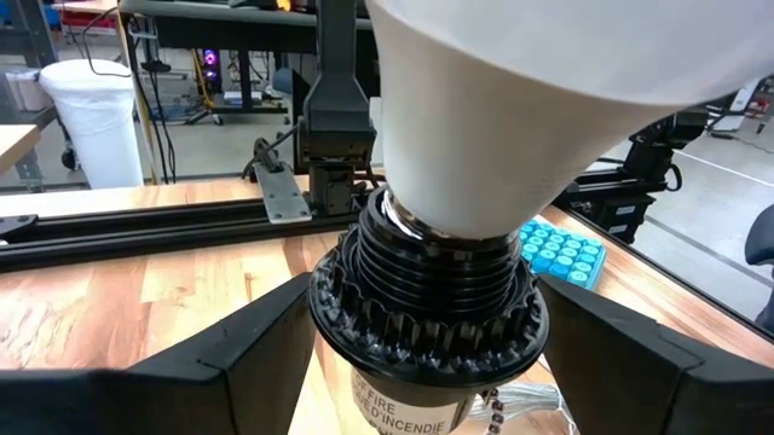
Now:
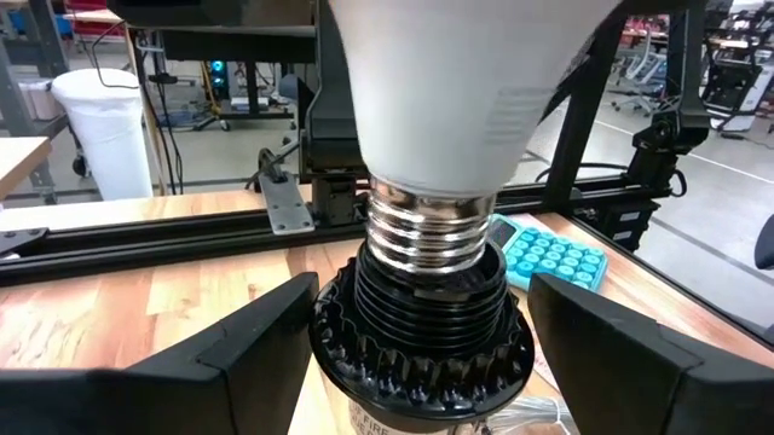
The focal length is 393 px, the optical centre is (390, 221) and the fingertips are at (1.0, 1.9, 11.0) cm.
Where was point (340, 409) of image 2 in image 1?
[340, 394]
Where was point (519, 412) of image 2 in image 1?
[520, 399]
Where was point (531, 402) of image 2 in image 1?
[532, 389]
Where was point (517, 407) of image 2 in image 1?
[517, 394]
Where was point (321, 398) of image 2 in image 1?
[320, 388]
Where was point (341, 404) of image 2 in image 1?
[341, 389]
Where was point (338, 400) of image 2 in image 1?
[337, 387]
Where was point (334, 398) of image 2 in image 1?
[333, 385]
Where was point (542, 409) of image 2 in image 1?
[543, 395]
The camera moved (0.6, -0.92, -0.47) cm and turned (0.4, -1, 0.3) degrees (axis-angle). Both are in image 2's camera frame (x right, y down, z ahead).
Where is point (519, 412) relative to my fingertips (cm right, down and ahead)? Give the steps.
Same point in image 1: (520, 399)
Lens distortion: small
With the camera's turn undone = (520, 399) rotated by (-0.4, 1, -0.3) degrees = (529, 403)
Parallax in x = 529 - 519 = 10 px
Pixels from centre = 529 - 390 = 139 px
Depth = (focal length * move right - pixels from centre * move ahead) / parallax = (393 * 0.6 - 139 * (-0.47)) / 10 = (235.8 - (-65.33)) / 10 = 301.13 / 10 = 30.1 cm
Right of the camera ≈ 10.0 cm
Down from the camera ≈ 14.8 cm
Offset = (right, down, depth) - fingertips = (10.0, 14.8, 30.1) - (1.0, 1.9, 11.0) = (9.0, 12.9, 19.1) cm
Between the fingers? no
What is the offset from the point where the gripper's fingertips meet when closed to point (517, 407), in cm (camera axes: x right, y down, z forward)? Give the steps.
Same point in image 1: (517, 394)
Lens distortion: small
With the camera's turn undone = (517, 394) rotated by (-0.4, 1, -0.3) degrees = (526, 398)
Parallax in x = 526 - 517 = 9 px, too small to triangulate
Estimated depth ≈ 29.7 cm
Right of the camera ≈ 9.7 cm
Down from the camera ≈ 14.3 cm
Offset = (right, down, depth) - fingertips = (9.7, 14.3, 29.7) - (1.0, 1.9, 11.0) = (8.7, 12.4, 18.7) cm
Between the fingers? no
